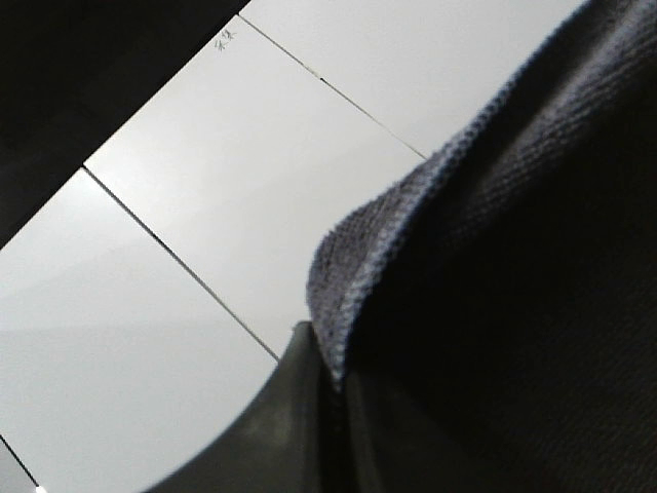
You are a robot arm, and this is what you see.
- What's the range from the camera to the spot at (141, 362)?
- Estimated at 792 millimetres.
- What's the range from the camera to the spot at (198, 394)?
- Estimated at 769 millimetres.
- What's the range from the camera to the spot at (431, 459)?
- Estimated at 66 millimetres.
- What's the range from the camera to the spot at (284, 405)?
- Estimated at 82 millimetres.
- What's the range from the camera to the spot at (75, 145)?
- Estimated at 2663 millimetres.
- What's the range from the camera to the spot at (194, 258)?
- Estimated at 832 millimetres.
